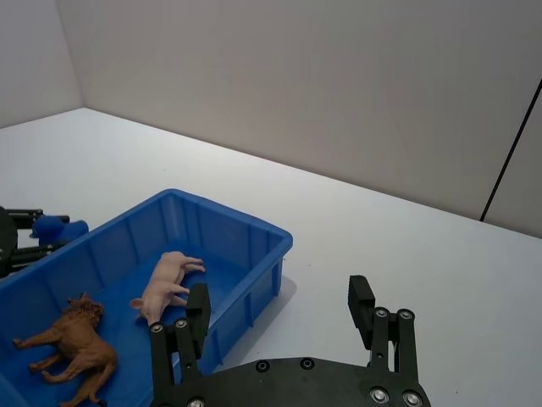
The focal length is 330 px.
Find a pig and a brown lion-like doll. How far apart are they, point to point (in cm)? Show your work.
Pig: pixel (174, 264), depth: about 35.8 cm
Brown lion-like doll: pixel (76, 339), depth: about 27.7 cm
Offset across the image: about 7.6 cm
Depth offset = 35.8 - 27.7 = 8.1 cm
Distance = sqrt(offset across the image^2 + depth offset^2) = sqrt(7.6^2 + 8.1^2) = 11.1 cm
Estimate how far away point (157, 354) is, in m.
0.133
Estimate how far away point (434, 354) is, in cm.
31.0
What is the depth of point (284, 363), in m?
0.112
